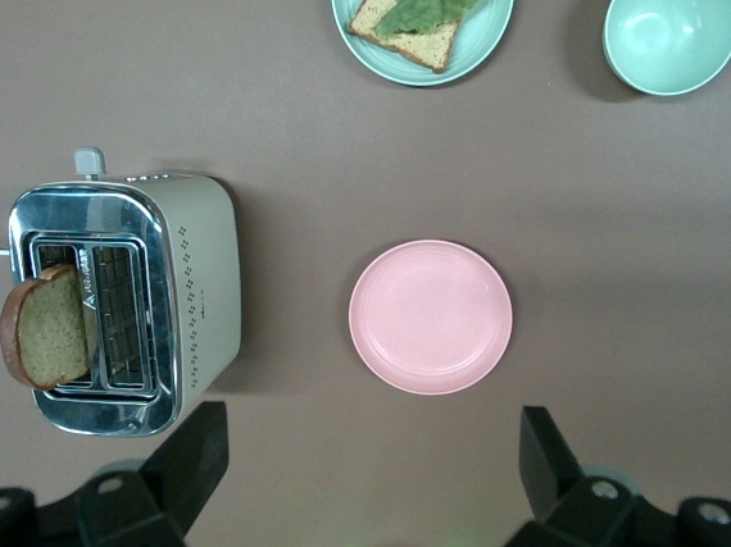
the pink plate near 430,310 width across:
0.201 m.
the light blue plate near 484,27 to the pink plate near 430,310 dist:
0.339 m.
